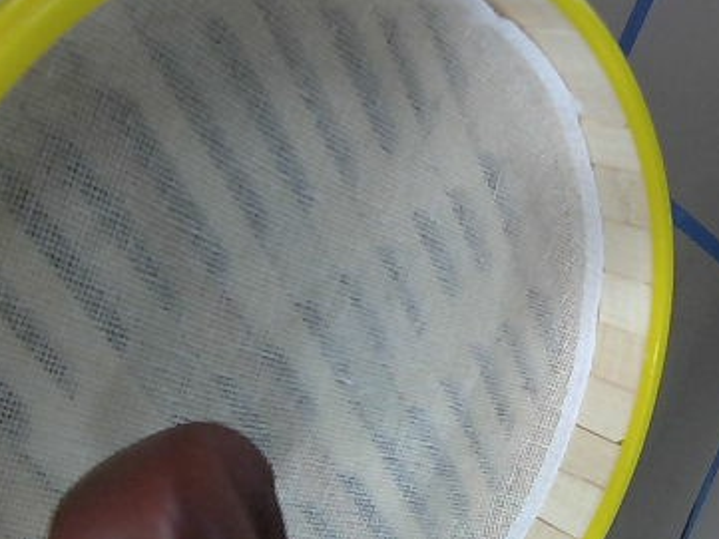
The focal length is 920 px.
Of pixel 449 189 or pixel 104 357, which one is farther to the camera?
pixel 449 189

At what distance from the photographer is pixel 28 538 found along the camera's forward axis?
0.206 metres

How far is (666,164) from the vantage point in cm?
45.0

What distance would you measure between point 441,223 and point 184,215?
7.7 centimetres

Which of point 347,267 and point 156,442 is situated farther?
point 347,267

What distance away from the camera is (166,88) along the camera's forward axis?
20.4 centimetres

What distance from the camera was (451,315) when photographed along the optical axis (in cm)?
26.9

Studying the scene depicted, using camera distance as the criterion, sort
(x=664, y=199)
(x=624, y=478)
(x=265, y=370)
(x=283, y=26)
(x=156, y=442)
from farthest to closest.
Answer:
1. (x=624, y=478)
2. (x=664, y=199)
3. (x=265, y=370)
4. (x=283, y=26)
5. (x=156, y=442)

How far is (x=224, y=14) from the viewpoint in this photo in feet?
0.674

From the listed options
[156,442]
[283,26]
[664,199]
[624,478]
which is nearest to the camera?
[156,442]

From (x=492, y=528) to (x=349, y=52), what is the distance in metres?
0.155

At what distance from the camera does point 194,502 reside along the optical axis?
0.591 feet

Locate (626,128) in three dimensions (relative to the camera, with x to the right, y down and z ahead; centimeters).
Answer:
(7.2, -3.8, 24.7)

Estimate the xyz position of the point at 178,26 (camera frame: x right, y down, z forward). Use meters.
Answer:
(-0.037, -0.050, 0.200)

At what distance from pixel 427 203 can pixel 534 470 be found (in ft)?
0.322

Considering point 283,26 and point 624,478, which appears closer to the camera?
point 283,26

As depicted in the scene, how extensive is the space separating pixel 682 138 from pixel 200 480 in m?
0.349

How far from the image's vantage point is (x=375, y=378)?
258mm

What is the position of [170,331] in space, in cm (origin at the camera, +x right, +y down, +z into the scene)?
(-4.4, 1.5, 21.8)

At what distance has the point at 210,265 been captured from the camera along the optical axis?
0.220m

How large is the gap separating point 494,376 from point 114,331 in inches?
4.88

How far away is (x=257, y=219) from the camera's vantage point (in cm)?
22.5

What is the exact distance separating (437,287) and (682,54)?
24.4 centimetres
